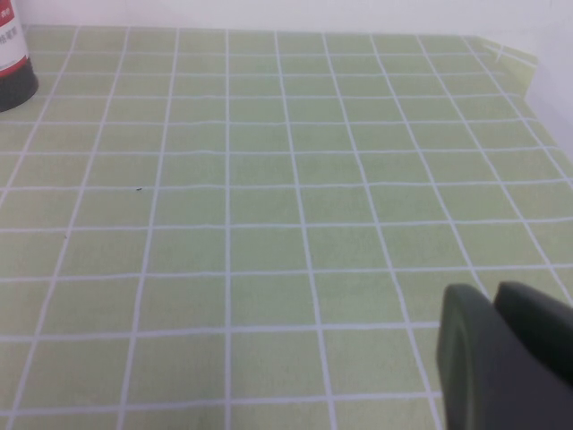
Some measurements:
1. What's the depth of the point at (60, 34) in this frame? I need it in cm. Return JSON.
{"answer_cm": 55}
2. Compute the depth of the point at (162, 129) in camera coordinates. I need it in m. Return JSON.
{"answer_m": 0.44}
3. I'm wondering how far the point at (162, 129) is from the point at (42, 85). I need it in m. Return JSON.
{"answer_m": 0.13}
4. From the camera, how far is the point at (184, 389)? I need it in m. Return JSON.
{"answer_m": 0.27}
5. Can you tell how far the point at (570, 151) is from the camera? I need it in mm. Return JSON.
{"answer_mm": 454}
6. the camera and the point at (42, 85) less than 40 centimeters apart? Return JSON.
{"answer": false}
